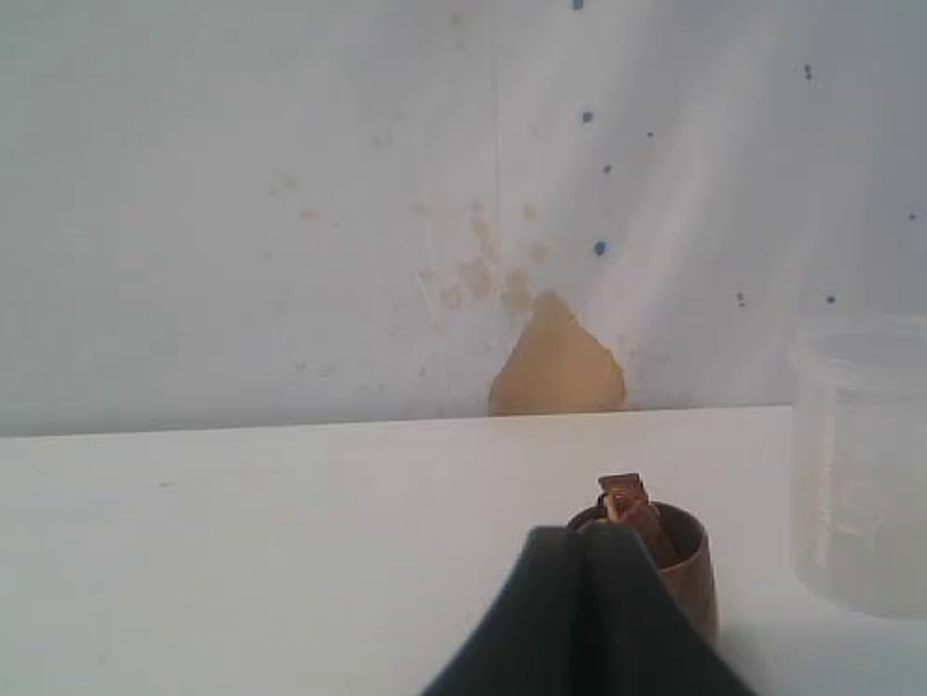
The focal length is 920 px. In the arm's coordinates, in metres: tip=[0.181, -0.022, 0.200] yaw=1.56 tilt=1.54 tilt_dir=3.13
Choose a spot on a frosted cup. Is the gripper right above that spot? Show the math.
Frosted cup: pixel (890, 395)
Where the gripper would land: below the image
Gap right in the image ≈ 0.155 m
Gap up in the image ≈ 0.305 m
Image right, in the arm's axes = (cos(yaw), sin(yaw)) = (cos(1.56), sin(1.56)) = (0.011, 1.000)
Image up, in the arm's axes = (-sin(yaw), cos(yaw)) = (-1.000, 0.011)
Move = gap right × image right + gap up × image up = 0.155 × (0.011, 1.000) + 0.305 × (-1.000, 0.011) = (-0.303, 0.158) m
New position = tip + move = (0.181, -0.022) + (-0.303, 0.158) = (-0.122, 0.136) m
Length of the move = √((-0.303)² + 0.158²) = 0.342 m
Lined up (within 0.02 m)? 0.342 ≥ 0.02, so no
